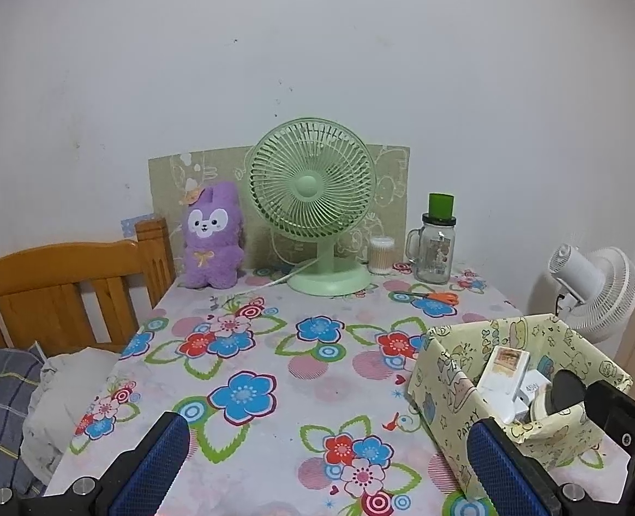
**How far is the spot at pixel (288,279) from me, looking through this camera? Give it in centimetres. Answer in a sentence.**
In this image, the depth of the spot at pixel (288,279) is roughly 69.0 centimetres.

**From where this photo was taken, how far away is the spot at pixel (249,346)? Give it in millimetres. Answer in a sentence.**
The spot at pixel (249,346) is at a depth of 471 millimetres.

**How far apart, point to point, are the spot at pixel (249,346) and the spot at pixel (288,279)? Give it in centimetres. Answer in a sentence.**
The real-world distance between the spot at pixel (249,346) and the spot at pixel (288,279) is approximately 23.8 centimetres.

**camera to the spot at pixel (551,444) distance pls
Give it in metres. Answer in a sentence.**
From the lens, the spot at pixel (551,444) is about 0.192 metres away.

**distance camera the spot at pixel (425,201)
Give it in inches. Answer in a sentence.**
The distance from the camera to the spot at pixel (425,201) is 30.4 inches.

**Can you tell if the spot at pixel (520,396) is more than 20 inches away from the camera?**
Nope

